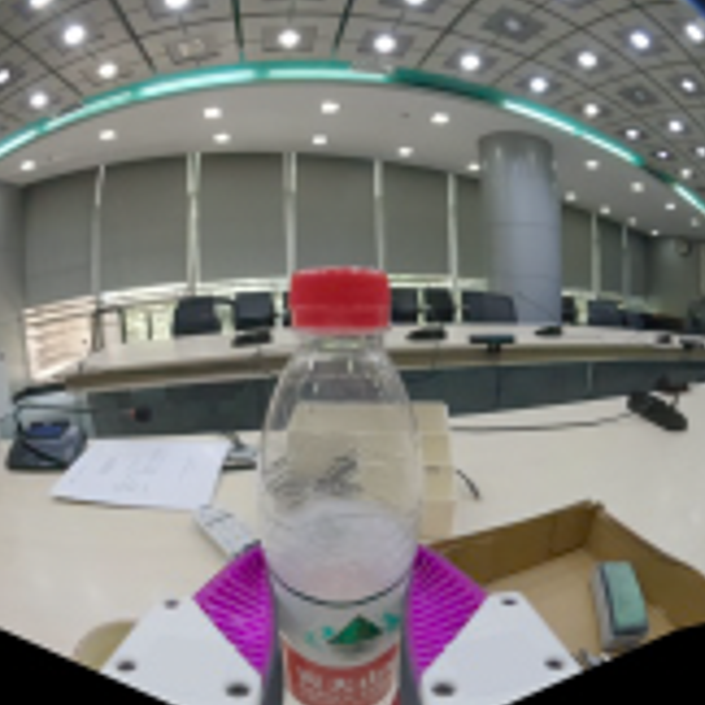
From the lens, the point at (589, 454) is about 2 ft away.
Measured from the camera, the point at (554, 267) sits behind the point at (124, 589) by 12 ft.
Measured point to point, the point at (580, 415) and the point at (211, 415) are 5 ft apart.
